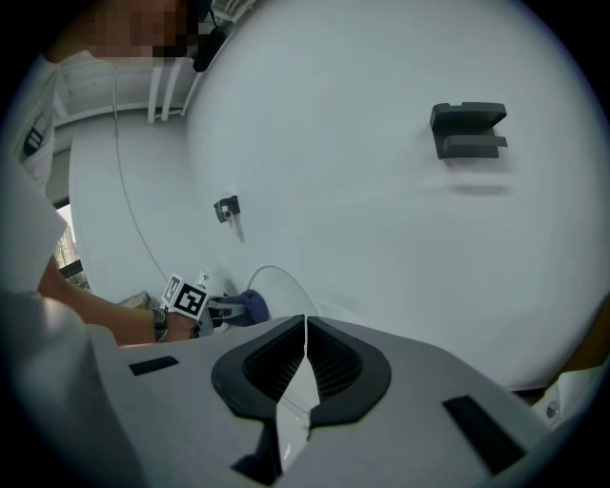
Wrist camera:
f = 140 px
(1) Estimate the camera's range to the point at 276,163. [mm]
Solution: roughly 551 mm
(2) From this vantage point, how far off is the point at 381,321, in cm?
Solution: roughly 48.3 cm
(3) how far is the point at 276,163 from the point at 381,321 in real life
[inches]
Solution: roughly 30.3 in
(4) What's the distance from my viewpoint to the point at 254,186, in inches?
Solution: roughly 26.8 in
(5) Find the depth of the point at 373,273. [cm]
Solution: roughly 45.4 cm
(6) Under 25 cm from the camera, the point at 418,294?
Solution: no
